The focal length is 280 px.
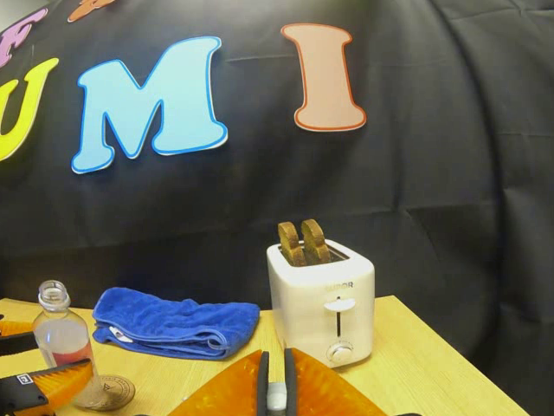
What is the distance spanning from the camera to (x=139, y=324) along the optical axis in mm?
427

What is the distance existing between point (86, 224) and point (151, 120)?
0.284 m

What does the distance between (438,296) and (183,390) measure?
53.4cm

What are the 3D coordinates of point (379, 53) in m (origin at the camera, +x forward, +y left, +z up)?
(0.533, -0.243, 0.427)

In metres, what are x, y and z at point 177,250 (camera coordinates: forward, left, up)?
(0.518, 0.199, -0.092)

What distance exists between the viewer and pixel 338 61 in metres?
0.527

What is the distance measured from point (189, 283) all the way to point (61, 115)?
1.787 ft

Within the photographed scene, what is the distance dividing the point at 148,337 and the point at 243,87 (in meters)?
0.561

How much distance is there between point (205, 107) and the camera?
49.7cm

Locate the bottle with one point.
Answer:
(62, 336)

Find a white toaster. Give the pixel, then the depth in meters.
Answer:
(324, 303), 0.298 meters

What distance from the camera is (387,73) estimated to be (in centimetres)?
53.6

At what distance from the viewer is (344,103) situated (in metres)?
0.535

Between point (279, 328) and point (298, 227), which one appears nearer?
point (279, 328)

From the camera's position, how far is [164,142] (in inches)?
19.38

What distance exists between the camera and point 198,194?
0.513 m

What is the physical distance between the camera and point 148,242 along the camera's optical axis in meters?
0.509

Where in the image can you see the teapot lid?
(277, 399)

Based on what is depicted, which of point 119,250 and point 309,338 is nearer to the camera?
point 309,338

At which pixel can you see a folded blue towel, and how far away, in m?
[177, 325], 0.423 m

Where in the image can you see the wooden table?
(410,386)

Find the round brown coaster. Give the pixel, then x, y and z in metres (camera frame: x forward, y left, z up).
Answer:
[109,393], at (0.233, 0.224, -0.270)

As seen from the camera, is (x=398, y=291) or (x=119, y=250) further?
(x=398, y=291)
